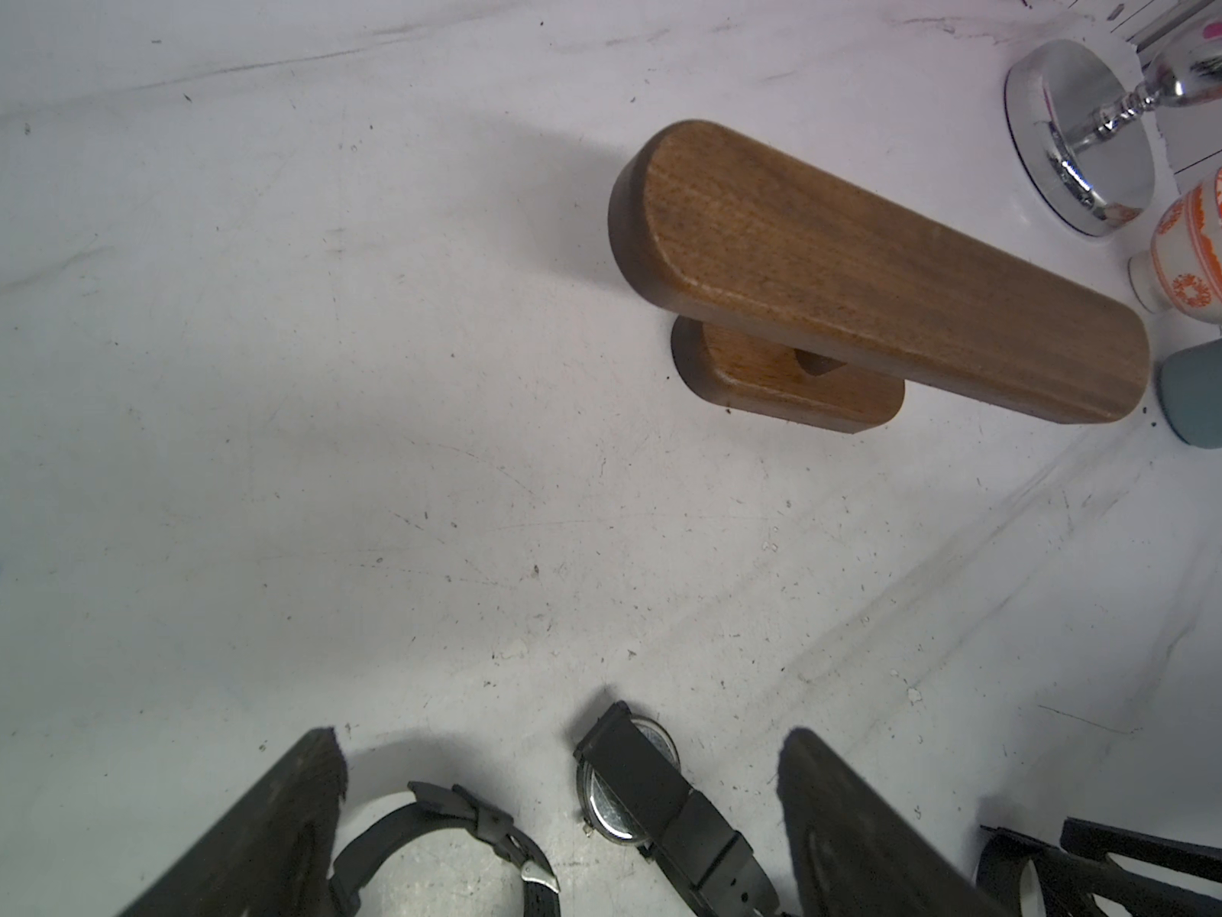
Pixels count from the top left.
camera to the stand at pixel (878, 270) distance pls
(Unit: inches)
6.4 in
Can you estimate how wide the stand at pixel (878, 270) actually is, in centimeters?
9.6 cm
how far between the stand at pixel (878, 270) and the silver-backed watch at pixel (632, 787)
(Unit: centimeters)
17.8 cm
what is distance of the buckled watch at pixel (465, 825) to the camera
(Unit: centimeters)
15.2 cm
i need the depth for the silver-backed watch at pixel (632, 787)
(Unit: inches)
6.9 in
